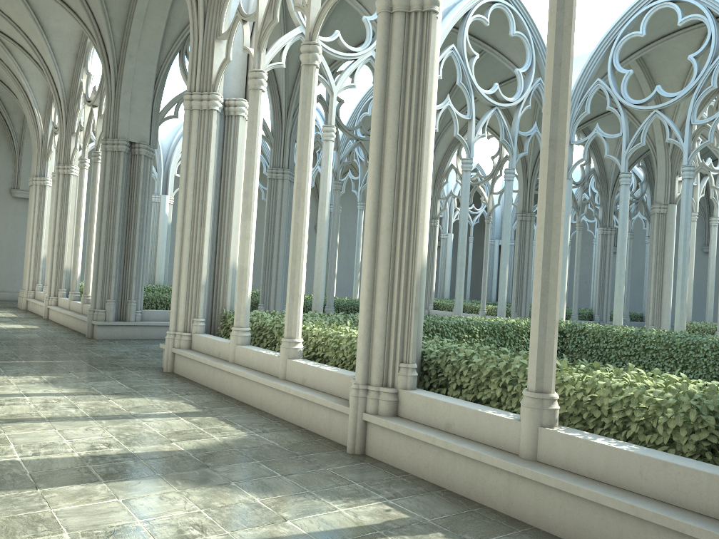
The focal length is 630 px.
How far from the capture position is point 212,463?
488cm

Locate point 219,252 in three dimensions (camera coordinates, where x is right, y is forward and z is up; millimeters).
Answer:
(-2080, 9394, 259)

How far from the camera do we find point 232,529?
3632 mm

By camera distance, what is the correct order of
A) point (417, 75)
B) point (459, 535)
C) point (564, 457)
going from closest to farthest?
point (459, 535) → point (564, 457) → point (417, 75)

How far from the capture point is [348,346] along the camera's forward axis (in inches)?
261

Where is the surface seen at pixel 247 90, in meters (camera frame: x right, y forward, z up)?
(-1.74, 9.81, 2.78)

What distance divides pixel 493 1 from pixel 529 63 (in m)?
1.55

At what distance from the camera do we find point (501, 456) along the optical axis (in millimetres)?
4230

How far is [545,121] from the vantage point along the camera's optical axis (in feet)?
14.1

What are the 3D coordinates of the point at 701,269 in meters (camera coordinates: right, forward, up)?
(15.44, 28.53, -0.02)

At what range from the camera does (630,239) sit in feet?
80.4

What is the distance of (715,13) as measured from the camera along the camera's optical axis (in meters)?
13.7

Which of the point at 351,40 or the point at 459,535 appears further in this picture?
the point at 351,40

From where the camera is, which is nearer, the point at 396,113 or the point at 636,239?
the point at 396,113

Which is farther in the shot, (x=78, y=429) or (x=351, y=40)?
(x=351, y=40)

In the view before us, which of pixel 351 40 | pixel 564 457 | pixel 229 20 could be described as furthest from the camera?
pixel 351 40

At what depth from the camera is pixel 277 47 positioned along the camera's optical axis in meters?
9.96

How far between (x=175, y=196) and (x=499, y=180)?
17435mm

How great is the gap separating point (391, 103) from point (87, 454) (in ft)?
12.4

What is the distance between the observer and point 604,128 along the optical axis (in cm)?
2219

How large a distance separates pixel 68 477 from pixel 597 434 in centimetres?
361

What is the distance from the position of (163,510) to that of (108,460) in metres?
1.17

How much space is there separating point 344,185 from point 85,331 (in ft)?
33.9
